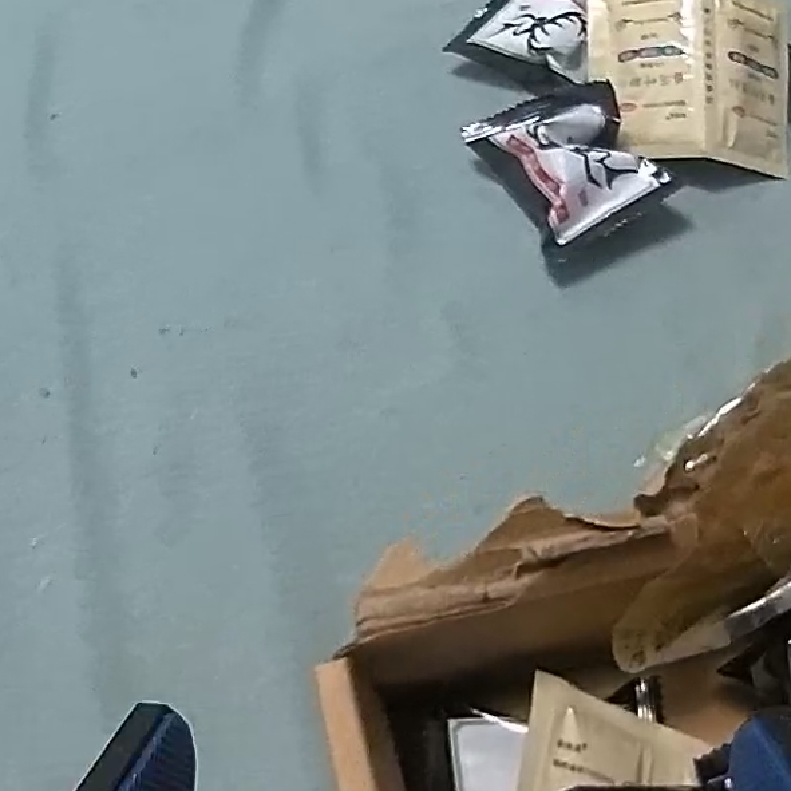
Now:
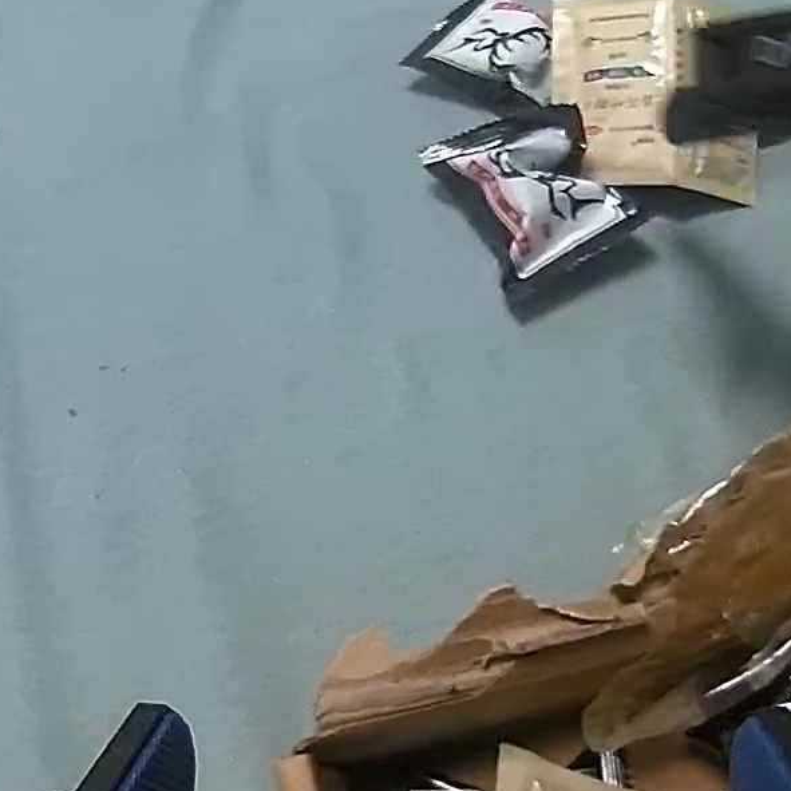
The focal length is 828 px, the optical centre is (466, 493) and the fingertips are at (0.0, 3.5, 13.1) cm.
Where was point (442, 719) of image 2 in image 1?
[476, 633]
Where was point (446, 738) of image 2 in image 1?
[483, 661]
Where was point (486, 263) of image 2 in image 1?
[527, 231]
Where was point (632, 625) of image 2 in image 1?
[654, 534]
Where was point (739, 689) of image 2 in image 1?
[763, 611]
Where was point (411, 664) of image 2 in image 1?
[445, 572]
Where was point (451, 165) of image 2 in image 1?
[492, 141]
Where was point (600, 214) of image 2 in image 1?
[634, 183]
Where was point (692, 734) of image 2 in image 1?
[723, 670]
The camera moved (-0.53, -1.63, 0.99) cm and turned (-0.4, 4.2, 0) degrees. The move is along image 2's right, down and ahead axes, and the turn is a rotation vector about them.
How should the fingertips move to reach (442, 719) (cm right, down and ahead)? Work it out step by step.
Match in image 1: (476, 633)
Lens distortion: small
Without the rotation = (476, 633) rotated by (0.4, -4.2, 0) degrees = (415, 627)
Shift in y = 627 - 719 = -92 px
Pixels from centre = 627 - 493 = 134 px
Depth = (focal length * move down - pixels from centre * move ahead) / shift = (828 * (-1.63) - 134 * 0.99) / (-92) = (-1349.64 - 132.66) / (-92) = -1482.3 / (-92) = 16.1 cm
Right of the camera = (x - centre x) * depth / focal length = (442 - 466) * 16.1 / 828 = -0.5 cm
Down from the camera = (y - centre y) * depth / focal length = (719 - 493) * 16.1 / 828 = 4.4 cm
From the fingertips = (right, down, depth) - fingertips = (-0.5, 4.4, 16.1) - (0.0, 3.5, 13.1) = (-0.5, 0.9, 3.0) cm
Between the fingers? no
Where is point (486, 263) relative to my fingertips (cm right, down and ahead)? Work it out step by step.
Match in image 1: (527, 231)
Lens distortion: too large to triangulate
Depth ~ 26.7 cm
Right of the camera ~ 0.7 cm
Down from the camera ~ -7.6 cm
From the fingertips = (right, down, depth) - fingertips = (0.7, -7.6, 26.7) - (0.0, 3.5, 13.1) = (0.7, -11.1, 13.6) cm
Between the fingers? no
